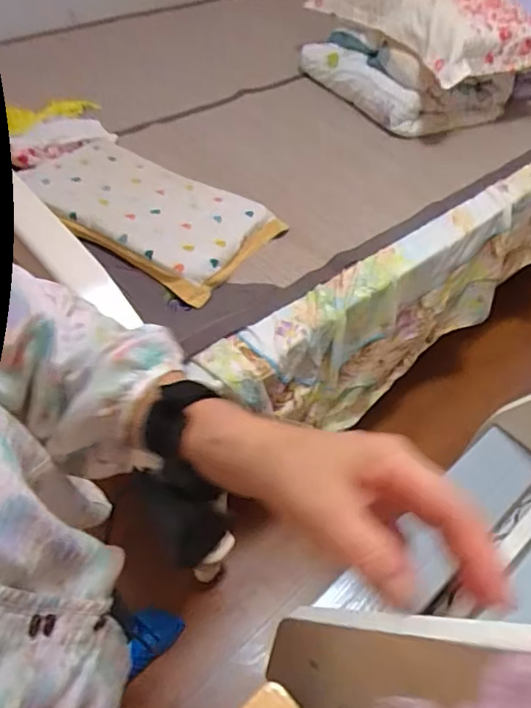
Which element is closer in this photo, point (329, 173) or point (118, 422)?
point (118, 422)

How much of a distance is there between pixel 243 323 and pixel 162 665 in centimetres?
75.2

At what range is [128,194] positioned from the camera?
112.2 centimetres

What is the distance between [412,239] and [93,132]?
789 millimetres

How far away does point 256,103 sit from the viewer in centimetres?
154.0

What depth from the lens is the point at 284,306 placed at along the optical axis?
3.372 feet

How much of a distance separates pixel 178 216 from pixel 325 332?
1.264 feet

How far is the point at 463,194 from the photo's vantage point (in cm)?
129.0

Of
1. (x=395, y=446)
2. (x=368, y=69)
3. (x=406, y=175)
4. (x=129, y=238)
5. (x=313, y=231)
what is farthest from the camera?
(x=368, y=69)

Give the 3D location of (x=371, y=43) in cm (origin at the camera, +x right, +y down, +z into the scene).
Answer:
(29.8, -87.4, 151.2)

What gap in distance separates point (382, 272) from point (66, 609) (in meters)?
0.906

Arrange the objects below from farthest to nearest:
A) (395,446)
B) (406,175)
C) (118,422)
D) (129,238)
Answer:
(406,175)
(129,238)
(118,422)
(395,446)

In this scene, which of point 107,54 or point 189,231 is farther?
point 107,54

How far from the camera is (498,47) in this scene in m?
1.339

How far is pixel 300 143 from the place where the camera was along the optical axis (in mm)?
1450

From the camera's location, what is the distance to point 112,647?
0.437m

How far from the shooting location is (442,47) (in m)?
1.309

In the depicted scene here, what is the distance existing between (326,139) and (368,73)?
0.248 meters

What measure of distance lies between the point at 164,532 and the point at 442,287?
0.893 m

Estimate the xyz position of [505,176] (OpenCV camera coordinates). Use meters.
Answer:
(0.607, -0.448, 1.355)

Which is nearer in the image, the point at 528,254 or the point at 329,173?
the point at 329,173

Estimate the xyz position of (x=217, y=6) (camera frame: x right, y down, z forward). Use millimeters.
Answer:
(-165, -1194, 1848)

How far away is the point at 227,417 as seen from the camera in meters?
0.302
